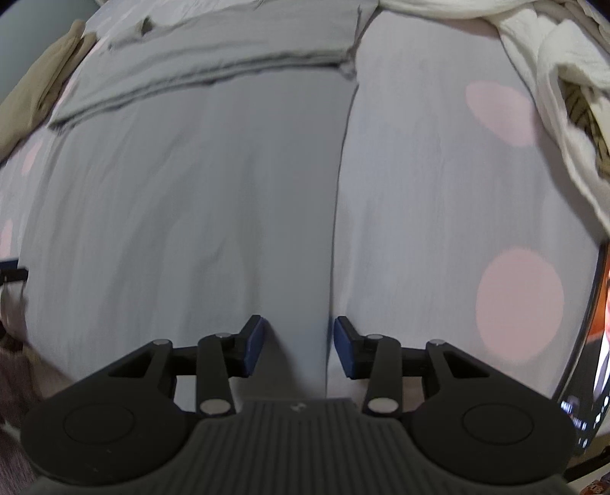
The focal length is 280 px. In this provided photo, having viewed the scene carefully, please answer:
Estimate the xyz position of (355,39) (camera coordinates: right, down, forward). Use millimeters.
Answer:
(50, -191, 197)

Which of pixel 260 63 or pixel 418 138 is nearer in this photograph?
pixel 418 138

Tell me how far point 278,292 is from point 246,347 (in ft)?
0.229

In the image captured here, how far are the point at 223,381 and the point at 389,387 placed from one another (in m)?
0.042

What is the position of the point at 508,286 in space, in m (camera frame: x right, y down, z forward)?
(0.123, 0.020, 0.134)

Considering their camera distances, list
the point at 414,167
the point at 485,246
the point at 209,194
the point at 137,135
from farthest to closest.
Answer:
the point at 137,135
the point at 209,194
the point at 414,167
the point at 485,246

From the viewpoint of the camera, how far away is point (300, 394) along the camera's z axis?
0.146m

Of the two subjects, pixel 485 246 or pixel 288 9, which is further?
pixel 288 9

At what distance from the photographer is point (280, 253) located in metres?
0.167

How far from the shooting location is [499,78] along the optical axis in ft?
0.546

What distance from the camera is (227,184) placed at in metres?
0.185

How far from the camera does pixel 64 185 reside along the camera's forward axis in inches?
9.30

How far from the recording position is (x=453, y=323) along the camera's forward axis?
0.450ft

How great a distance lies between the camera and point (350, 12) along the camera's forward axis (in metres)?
0.204

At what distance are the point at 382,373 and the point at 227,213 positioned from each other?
14.2 cm

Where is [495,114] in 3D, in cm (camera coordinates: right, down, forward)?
(15.1, -10.7, 16.0)

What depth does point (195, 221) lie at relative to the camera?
0.603 feet

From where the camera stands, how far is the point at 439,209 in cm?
15.4

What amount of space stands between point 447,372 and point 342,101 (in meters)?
0.190

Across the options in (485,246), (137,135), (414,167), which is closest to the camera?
(485,246)

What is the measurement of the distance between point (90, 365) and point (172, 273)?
12.7cm

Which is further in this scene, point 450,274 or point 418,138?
point 418,138

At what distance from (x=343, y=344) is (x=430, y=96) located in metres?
0.188
